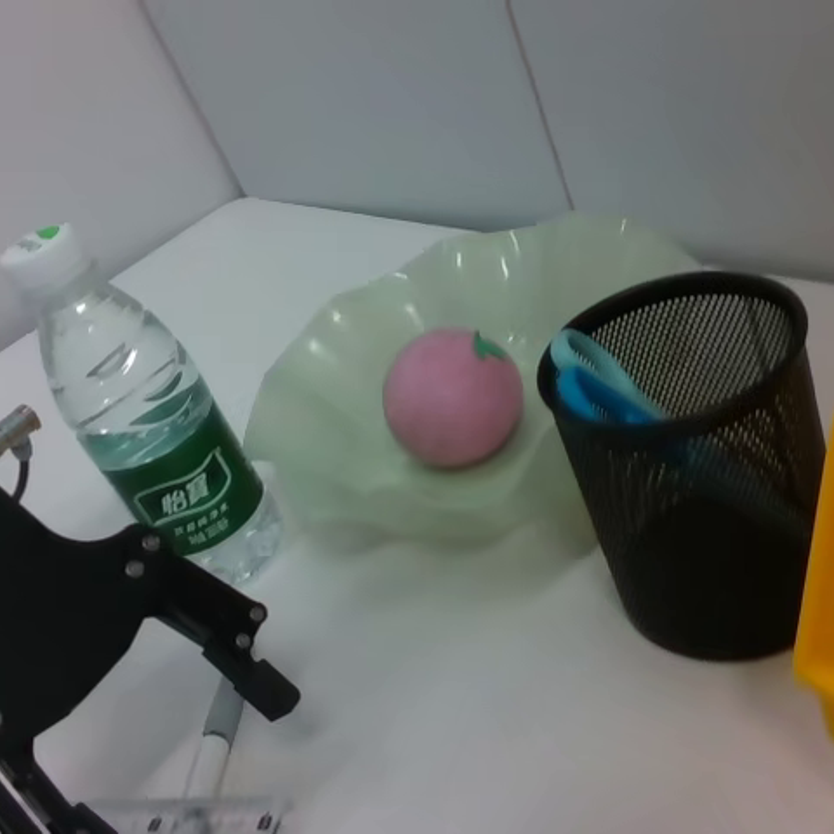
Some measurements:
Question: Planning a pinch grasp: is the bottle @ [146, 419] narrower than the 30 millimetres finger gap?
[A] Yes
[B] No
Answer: [B]

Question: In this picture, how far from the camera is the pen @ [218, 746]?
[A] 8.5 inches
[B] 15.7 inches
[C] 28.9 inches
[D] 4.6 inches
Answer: [B]

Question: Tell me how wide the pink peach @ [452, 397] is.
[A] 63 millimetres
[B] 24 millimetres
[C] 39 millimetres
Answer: [A]

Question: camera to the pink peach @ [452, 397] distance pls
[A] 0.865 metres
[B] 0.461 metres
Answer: [B]

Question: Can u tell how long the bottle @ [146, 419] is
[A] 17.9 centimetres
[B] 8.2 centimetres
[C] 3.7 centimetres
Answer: [A]

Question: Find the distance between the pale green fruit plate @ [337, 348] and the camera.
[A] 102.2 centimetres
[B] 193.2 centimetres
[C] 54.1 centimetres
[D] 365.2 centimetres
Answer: [C]

